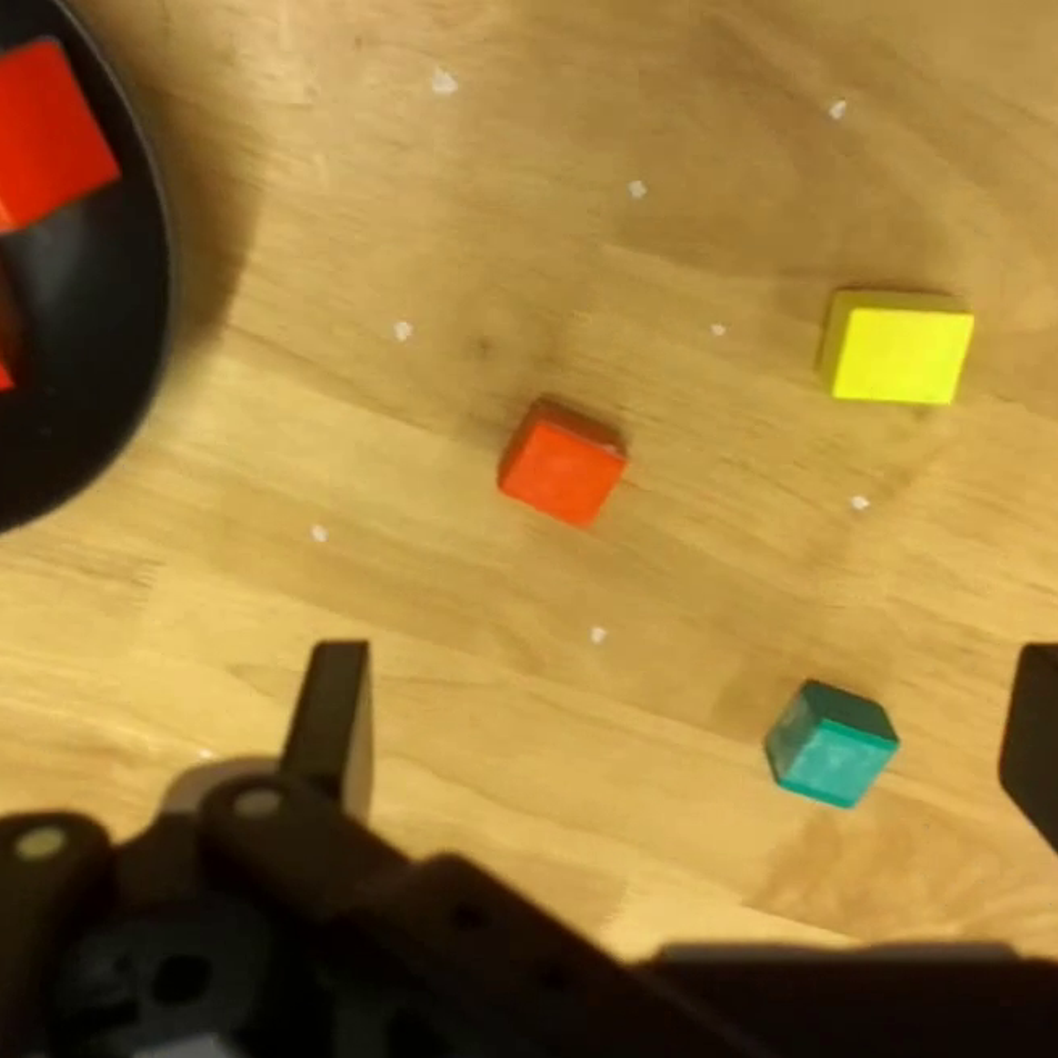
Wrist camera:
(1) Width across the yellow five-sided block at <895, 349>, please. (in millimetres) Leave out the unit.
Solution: 41
